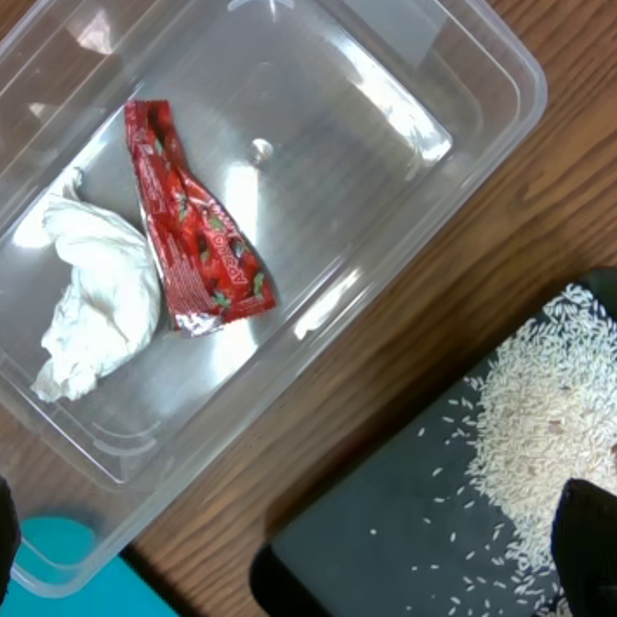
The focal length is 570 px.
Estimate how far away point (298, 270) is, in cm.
33.8
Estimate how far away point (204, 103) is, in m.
0.332
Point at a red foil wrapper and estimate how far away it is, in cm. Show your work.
Location: (219, 292)
Edges: (154, 101), (228, 322)
Size in pixels = sqrt((228 - 154)^2 + (322 - 101)^2) = 233 px
Physical size ≈ 13.0 cm
Distance from the camera = focal length * physical size / size in pixels = 570 * 13.0 / 233 = 31.8 cm
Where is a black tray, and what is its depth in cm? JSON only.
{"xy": [331, 570], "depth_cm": 35.4}
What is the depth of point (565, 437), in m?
0.341
